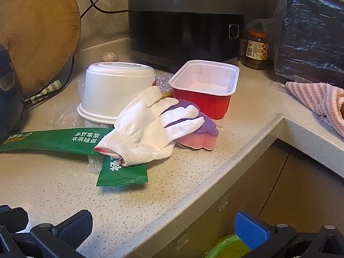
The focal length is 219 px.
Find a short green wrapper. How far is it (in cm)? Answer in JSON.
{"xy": [121, 175], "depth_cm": 25.1}
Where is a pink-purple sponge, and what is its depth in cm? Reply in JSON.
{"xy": [203, 136], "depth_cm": 30.5}
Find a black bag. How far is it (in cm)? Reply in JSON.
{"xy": [336, 50], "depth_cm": 32.9}
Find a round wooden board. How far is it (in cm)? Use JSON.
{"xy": [29, 35], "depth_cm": 40.9}
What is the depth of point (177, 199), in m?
0.261
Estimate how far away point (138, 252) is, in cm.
21.9
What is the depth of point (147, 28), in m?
0.510
